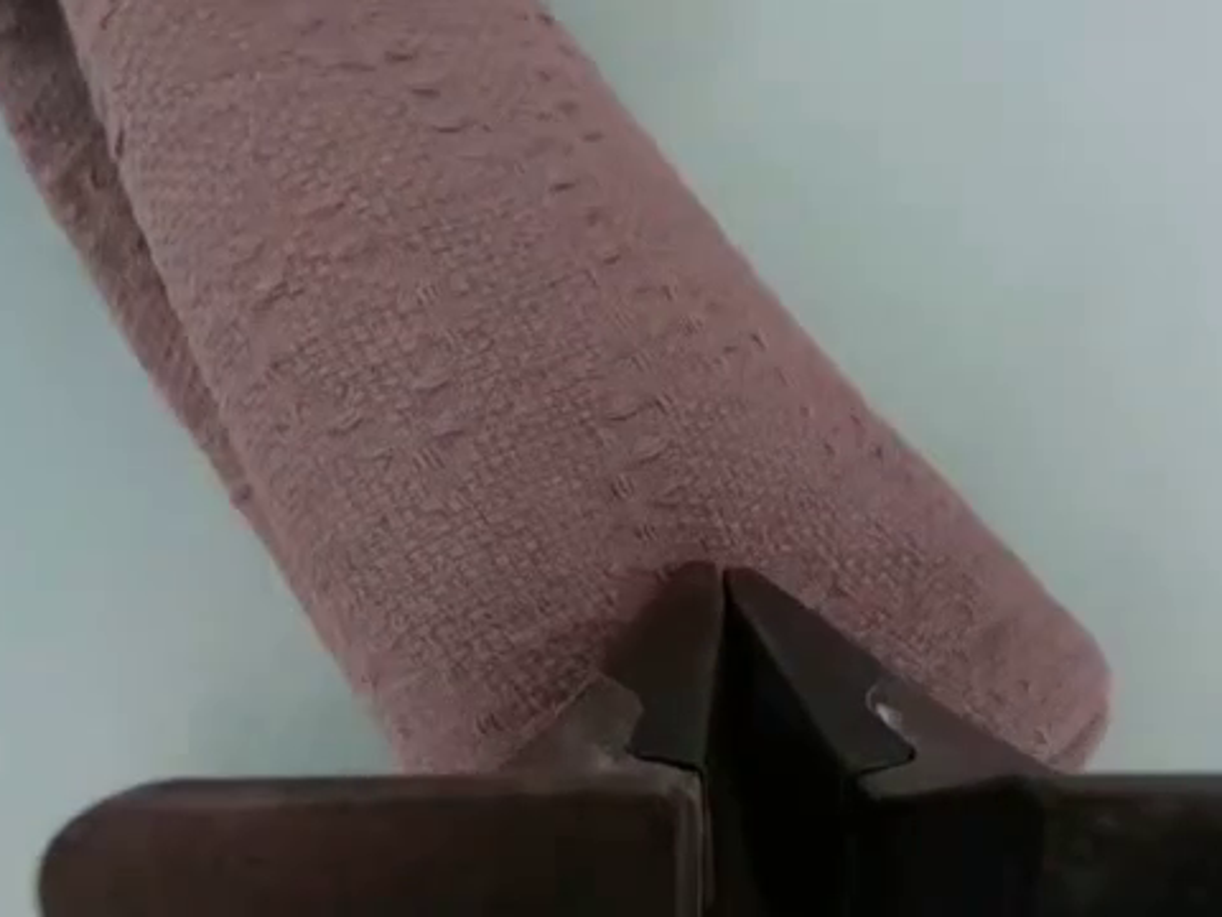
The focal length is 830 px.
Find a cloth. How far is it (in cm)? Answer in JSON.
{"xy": [515, 408], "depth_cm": 10.6}
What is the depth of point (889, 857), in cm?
5.2
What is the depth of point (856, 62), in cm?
16.5
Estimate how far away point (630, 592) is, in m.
0.10
